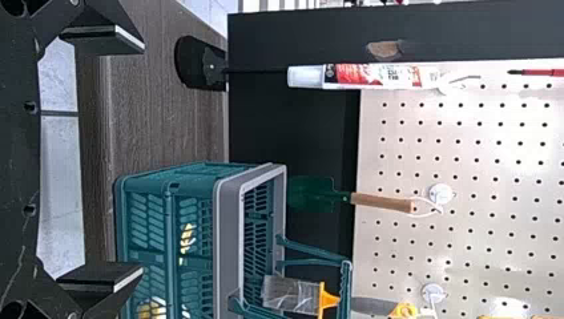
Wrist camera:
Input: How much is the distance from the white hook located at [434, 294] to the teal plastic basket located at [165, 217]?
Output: Just about 45.0 centimetres.
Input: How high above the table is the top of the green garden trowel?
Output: Its top is 33.8 centimetres up.
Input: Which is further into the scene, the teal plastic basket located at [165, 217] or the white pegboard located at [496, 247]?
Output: My answer is the white pegboard.
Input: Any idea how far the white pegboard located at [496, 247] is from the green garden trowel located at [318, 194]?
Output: roughly 30.0 centimetres
